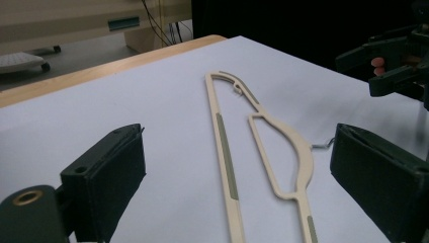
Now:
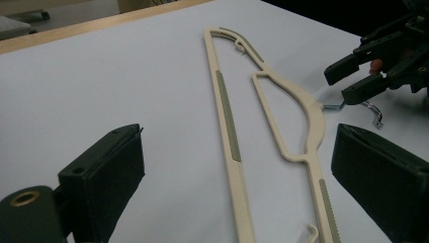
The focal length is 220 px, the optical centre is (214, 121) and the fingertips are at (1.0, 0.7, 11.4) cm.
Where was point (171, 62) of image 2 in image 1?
[176, 104]
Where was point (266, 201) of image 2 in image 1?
[260, 237]
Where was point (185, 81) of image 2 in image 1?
[189, 123]
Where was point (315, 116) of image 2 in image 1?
[305, 156]
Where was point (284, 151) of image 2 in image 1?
[277, 189]
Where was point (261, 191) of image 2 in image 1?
[256, 228]
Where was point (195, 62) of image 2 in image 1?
[198, 104]
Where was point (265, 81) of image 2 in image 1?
[260, 122]
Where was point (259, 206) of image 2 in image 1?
[254, 241]
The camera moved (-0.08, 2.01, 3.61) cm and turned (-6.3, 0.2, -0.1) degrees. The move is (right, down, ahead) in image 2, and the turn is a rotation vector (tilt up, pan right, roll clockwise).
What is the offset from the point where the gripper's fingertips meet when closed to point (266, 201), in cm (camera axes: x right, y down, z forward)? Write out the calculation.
Same point in image 1: (260, 237)
Lens distortion: small
Without the rotation = (260, 237) rotated by (6.3, -0.2, 0.1) degrees = (257, 208)
Parallax in x = 257 − 266 = -9 px, too small to triangulate
Depth ≈ 18.8 cm
Right of the camera = (x − centre x) × depth ÷ focal length = (266 − 214) × 18.8 ÷ 220 = 4.4 cm
Down from the camera = (y − centre y) × depth ÷ focal length = (201 − 121) × 18.8 ÷ 220 = 6.8 cm
Offset = (right, down, depth) − fingertips = (4.4, 6.8, 18.8) − (1.0, 0.7, 11.4) = (3.4, 6.1, 7.4) cm
Between the fingers? no
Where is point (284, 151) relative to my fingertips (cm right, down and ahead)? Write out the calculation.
Same point in image 1: (277, 189)
Lens distortion: small, but the point shifts too little to triangulate reliably
Depth ≈ 22.3 cm
Right of the camera = (x − centre x) × depth ÷ focal length = (284 − 214) × 22.3 ÷ 220 = 7.1 cm
Down from the camera = (y − centre y) × depth ÷ focal length = (151 − 121) × 22.3 ÷ 220 = 3.0 cm
Offset = (right, down, depth) − fingertips = (7.1, 3.0, 22.3) − (1.0, 0.7, 11.4) = (6.1, 2.3, 10.9) cm
Between the fingers? no
